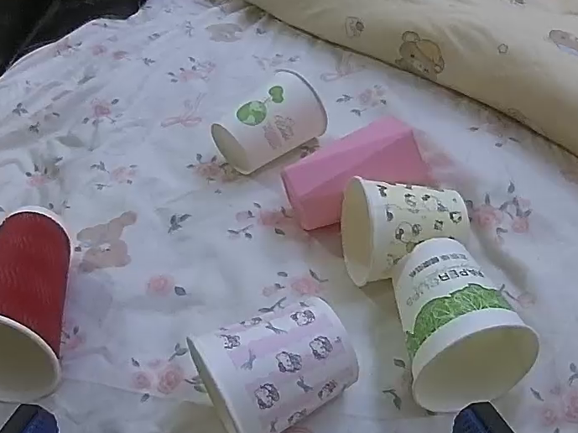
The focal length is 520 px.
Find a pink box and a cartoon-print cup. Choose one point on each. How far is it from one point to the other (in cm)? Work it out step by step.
Pink box: at (380, 153), depth ≈ 34.5 cm
Cartoon-print cup: at (268, 368), depth ≈ 23.6 cm
Difference in the image plane ≈ 14.9 cm
Depth difference = 34.5 − 23.6 = 10.9 cm
Distance = √(difference in the image plane² + depth difference²) = √(14.9² + 10.9²) = 18.5 cm
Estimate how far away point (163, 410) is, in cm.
29.2
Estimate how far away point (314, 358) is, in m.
0.243
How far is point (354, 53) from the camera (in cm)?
53.7
